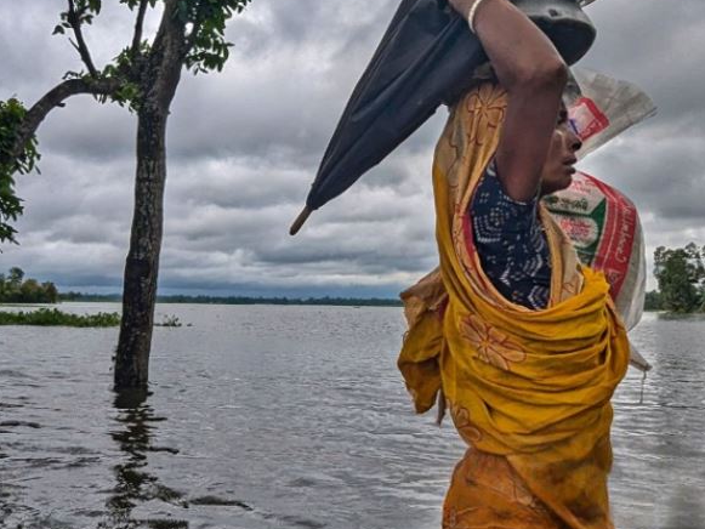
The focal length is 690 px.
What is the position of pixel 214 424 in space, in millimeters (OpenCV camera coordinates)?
(-1851, 2132, 8835)

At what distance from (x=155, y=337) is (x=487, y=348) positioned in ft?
108

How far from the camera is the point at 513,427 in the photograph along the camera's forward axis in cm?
185

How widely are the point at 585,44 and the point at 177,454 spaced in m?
5.78

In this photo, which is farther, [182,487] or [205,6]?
[205,6]

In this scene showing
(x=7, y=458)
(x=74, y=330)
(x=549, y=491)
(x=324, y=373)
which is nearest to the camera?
(x=549, y=491)

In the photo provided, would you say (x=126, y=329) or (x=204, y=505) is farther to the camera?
(x=126, y=329)

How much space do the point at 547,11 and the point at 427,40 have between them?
359 mm

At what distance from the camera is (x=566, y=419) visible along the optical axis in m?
1.83

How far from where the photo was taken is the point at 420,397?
7.69ft

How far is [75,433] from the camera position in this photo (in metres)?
7.41

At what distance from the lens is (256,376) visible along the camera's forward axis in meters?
16.2

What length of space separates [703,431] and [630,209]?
8043 mm

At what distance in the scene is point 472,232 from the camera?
2.03 meters

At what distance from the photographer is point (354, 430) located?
29.8 ft

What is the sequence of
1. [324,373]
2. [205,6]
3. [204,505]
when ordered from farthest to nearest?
[324,373], [205,6], [204,505]

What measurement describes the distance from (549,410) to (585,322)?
253 millimetres

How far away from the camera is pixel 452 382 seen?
6.74ft

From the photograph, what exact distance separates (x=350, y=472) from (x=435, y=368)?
4.61 m

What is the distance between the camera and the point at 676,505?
5.72 meters

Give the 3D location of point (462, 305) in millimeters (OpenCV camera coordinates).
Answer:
(306, 123, 1981)

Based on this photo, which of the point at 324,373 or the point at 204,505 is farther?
the point at 324,373

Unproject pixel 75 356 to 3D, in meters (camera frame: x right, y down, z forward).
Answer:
(-7.97, 2.66, 18.94)
